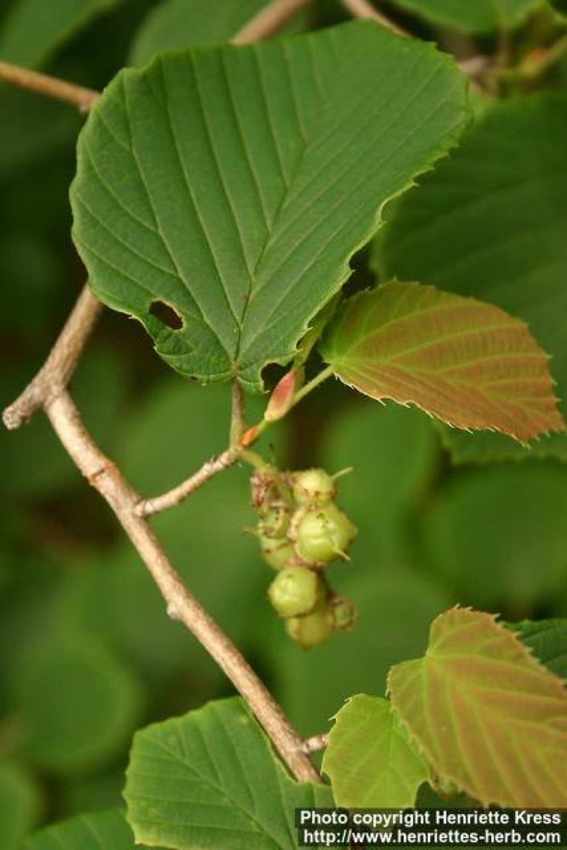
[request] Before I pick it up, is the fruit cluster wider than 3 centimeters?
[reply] no
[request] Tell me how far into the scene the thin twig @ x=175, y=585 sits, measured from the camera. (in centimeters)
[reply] approximately 24.1 centimeters
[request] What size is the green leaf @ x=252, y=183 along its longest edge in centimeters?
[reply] approximately 6.0 centimeters
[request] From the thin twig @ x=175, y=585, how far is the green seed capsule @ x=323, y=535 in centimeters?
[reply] approximately 2.2 centimeters
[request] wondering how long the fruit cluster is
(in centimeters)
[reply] approximately 2.4 centimeters
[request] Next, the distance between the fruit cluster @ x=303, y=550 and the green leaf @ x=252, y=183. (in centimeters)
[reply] approximately 5.6 centimeters
